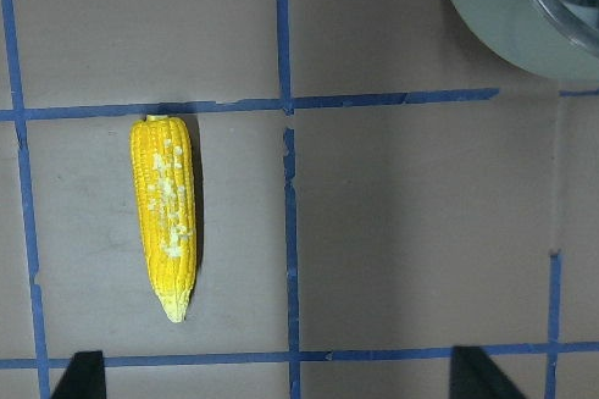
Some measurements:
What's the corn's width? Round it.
Roughly 5 centimetres

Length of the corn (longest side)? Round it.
Roughly 18 centimetres

